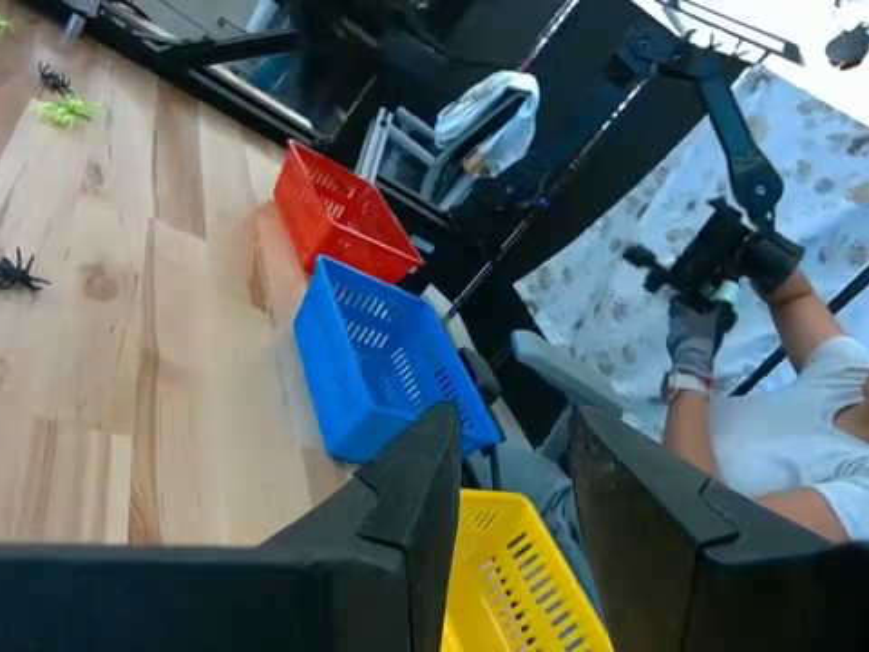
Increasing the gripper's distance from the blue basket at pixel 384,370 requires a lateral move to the right.
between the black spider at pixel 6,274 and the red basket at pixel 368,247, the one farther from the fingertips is the red basket.
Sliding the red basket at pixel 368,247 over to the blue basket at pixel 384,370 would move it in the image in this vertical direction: down.
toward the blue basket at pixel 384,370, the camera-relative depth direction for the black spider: farther
